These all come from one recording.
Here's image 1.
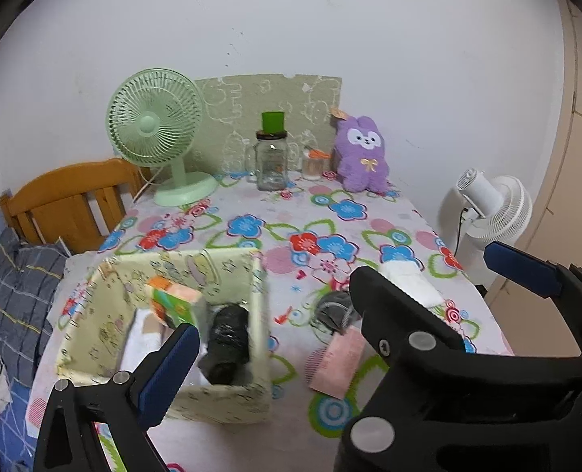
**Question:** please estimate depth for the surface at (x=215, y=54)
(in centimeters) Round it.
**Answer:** 49

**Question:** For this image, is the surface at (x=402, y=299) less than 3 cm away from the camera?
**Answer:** No

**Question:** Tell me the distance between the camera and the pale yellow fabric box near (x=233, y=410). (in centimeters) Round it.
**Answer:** 15

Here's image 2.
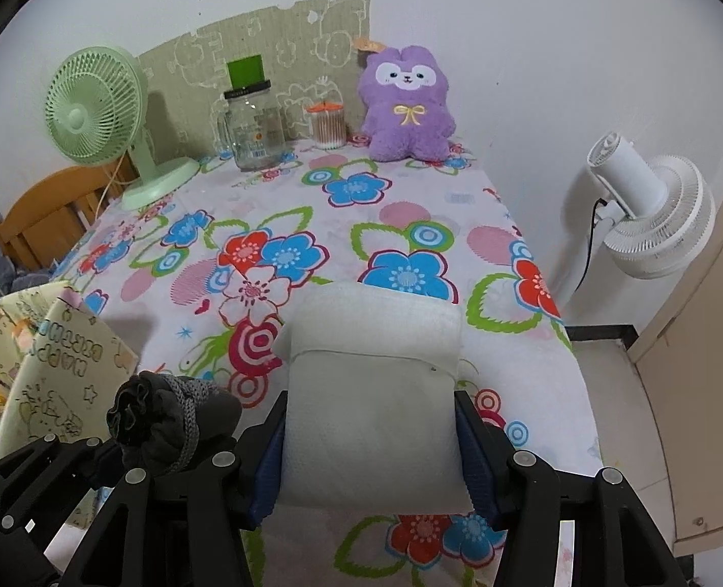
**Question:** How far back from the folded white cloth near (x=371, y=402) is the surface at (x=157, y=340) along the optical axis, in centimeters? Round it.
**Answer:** 13

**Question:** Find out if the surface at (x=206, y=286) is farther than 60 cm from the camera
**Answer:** No

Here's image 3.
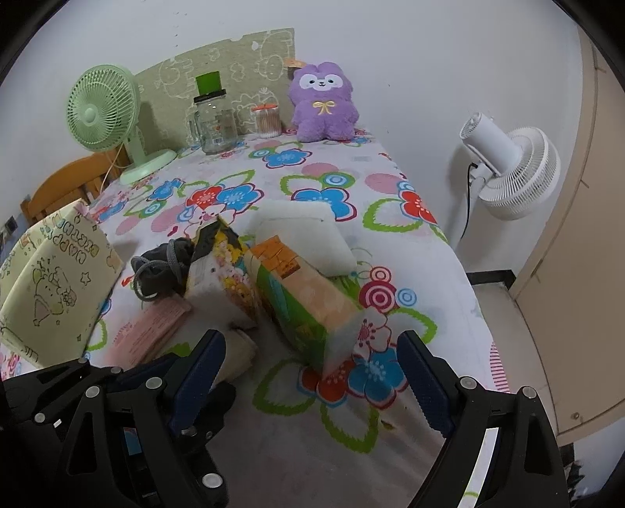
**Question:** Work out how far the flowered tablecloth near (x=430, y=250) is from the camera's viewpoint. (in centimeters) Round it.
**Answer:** 20

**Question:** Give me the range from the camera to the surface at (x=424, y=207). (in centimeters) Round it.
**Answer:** 25

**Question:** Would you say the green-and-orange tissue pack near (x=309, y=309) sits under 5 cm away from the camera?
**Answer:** No

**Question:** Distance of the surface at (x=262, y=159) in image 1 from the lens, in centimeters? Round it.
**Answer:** 54

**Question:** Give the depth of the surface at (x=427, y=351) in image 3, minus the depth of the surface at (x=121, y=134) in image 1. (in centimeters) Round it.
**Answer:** -30

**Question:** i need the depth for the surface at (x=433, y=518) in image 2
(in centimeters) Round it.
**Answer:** 13

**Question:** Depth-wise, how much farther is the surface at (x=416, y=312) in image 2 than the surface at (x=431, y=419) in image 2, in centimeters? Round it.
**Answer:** 3

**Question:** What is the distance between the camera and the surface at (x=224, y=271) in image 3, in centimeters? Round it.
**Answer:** 13

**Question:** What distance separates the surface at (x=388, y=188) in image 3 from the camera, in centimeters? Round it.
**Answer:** 28

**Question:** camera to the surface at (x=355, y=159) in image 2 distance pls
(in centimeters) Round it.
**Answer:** 44

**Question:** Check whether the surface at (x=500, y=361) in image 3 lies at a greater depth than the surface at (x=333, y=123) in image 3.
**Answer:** No

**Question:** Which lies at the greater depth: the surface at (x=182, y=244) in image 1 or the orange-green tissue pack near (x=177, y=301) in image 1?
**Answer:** surface at (x=182, y=244) in image 1

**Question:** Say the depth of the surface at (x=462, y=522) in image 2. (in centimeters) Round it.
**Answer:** 12

